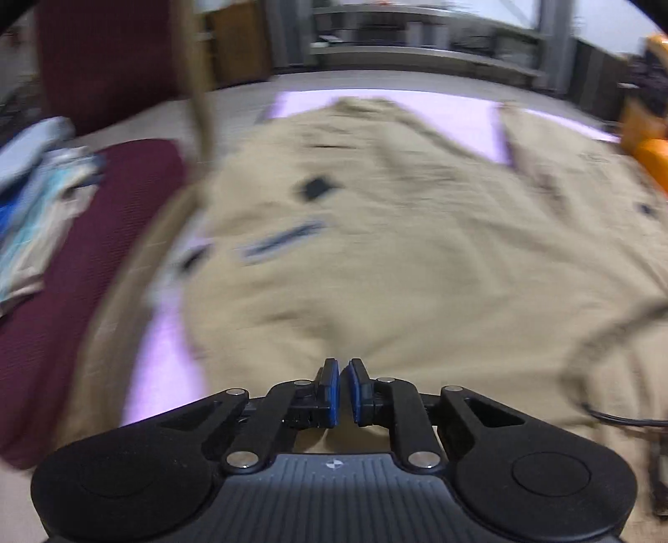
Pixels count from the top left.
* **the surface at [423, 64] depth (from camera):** 1.687 m
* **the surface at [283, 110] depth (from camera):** 0.385 m
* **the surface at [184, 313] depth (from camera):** 0.185 m
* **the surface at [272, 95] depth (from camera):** 1.497 m
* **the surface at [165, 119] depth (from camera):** 1.574 m
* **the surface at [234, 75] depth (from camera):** 1.666 m
